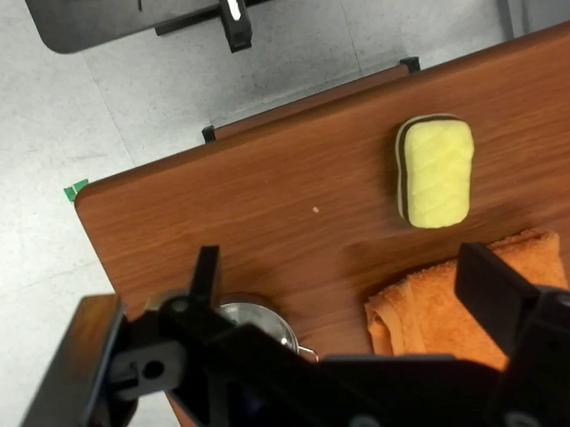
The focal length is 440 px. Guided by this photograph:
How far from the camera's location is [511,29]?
104.5 cm

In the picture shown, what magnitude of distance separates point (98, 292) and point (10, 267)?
9.56 inches

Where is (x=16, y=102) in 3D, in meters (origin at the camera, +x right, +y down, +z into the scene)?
(-0.645, -0.268, 1.016)

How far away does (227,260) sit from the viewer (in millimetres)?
374

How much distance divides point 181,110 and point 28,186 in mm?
444

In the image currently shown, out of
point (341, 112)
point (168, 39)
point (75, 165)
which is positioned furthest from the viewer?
point (75, 165)

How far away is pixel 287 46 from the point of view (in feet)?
3.37

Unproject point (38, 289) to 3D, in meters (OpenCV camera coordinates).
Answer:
(-0.683, 0.210, 1.174)

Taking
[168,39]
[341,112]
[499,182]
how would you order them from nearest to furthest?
[341,112]
[499,182]
[168,39]

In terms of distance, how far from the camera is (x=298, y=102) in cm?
100.7

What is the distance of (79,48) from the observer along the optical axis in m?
0.37

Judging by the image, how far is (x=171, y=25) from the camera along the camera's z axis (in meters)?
0.97

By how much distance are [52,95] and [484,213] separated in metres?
1.01

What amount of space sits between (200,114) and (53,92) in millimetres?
351

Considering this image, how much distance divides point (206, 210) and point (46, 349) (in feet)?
3.78

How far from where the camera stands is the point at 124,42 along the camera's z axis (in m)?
0.99

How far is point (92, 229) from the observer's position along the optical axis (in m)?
0.36

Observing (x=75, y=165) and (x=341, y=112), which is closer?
(x=341, y=112)

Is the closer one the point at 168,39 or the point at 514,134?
the point at 514,134

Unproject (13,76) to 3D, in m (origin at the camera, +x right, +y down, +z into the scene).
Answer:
(-0.640, -0.323, 0.997)

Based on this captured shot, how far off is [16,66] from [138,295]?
0.89 metres

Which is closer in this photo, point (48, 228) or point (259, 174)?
point (259, 174)

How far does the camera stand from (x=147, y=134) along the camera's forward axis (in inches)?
42.01
